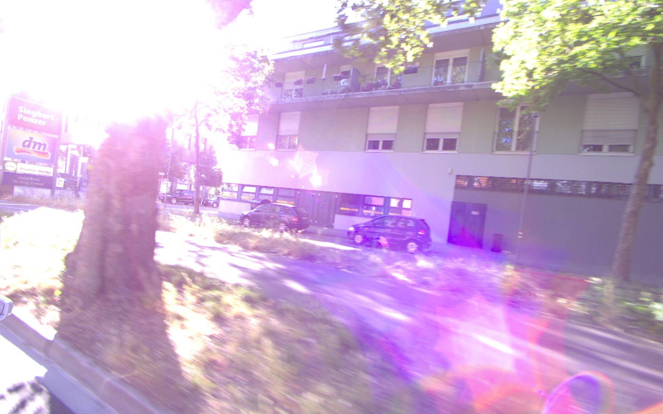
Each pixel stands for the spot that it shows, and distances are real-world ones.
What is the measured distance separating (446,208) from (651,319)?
47.6 ft

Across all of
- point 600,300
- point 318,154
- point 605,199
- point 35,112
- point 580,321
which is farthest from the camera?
point 318,154

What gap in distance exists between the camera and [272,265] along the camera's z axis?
676 cm

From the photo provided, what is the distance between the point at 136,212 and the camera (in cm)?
378

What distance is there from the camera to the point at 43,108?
1748cm

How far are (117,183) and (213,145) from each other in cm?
4744

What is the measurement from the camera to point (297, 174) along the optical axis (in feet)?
81.4

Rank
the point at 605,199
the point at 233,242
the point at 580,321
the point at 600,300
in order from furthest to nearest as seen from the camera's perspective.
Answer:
the point at 605,199 → the point at 233,242 → the point at 600,300 → the point at 580,321

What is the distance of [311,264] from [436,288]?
8.62ft

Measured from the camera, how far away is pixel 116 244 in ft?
12.1

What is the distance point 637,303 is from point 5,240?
1045 cm

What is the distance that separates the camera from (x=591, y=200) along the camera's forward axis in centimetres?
1590

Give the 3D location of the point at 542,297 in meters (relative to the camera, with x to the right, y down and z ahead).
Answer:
(3.43, 1.28, 5.57)

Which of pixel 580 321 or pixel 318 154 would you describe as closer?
pixel 580 321

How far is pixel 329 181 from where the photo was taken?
23.3m

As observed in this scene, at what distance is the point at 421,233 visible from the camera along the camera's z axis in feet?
46.4

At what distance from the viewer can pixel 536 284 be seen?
6386 millimetres

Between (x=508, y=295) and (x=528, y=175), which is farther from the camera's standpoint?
(x=528, y=175)

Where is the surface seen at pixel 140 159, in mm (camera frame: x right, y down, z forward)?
(-2098, -602, 3720)

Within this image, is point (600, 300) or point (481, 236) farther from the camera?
point (481, 236)

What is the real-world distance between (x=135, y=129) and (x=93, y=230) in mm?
1129

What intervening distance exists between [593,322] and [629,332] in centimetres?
41

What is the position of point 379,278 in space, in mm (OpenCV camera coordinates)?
(903, 1176, 6626)
